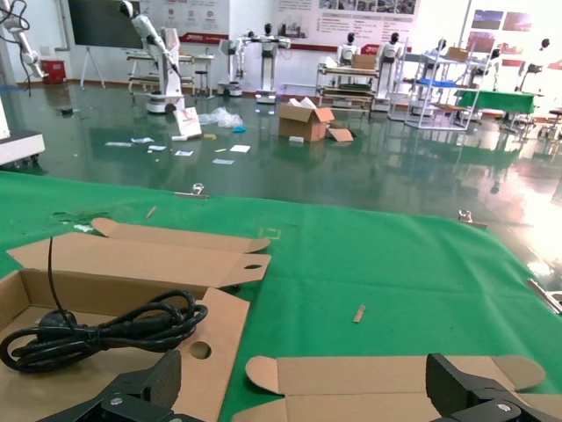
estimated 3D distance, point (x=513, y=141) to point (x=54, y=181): 17.4 ft
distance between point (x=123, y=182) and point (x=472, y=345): 9.1 ft
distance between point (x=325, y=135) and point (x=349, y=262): 12.6 ft
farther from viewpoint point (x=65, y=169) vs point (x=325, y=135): point (x=325, y=135)
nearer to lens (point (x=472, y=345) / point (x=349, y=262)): point (x=472, y=345)
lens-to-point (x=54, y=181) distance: 2.5 ft
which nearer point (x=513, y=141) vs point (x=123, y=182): point (x=123, y=182)
